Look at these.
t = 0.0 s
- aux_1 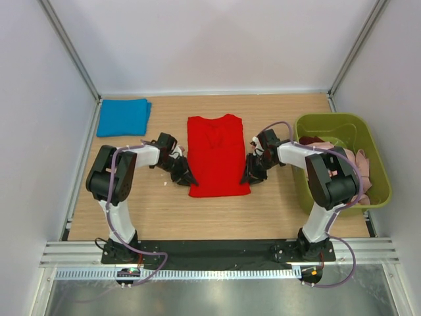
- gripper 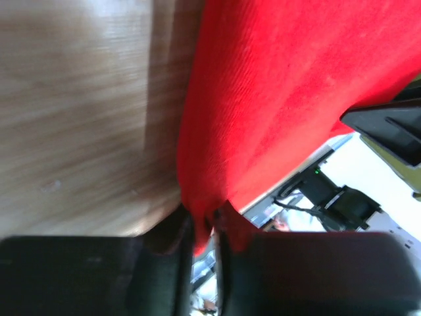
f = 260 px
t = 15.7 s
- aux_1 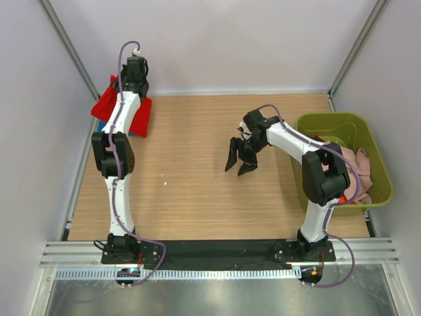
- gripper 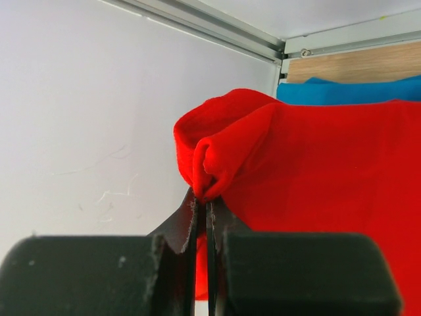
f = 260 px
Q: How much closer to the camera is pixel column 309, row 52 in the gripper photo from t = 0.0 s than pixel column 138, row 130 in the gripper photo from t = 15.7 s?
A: 22.7 centimeters
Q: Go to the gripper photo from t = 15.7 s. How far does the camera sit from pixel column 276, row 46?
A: 40.5 centimeters
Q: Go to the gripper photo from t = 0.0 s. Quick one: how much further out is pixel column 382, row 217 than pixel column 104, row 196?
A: 36.9 centimeters
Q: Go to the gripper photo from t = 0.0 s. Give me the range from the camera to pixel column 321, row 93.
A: 14.9 centimeters
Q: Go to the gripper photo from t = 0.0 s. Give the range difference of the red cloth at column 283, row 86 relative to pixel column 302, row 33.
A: 2.1 centimeters
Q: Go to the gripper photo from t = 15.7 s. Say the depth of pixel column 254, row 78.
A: 41.8 centimeters
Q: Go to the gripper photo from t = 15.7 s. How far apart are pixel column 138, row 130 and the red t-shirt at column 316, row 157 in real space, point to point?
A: 22.3 centimeters
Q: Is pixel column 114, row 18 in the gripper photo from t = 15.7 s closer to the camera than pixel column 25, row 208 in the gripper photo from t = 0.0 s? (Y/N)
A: N
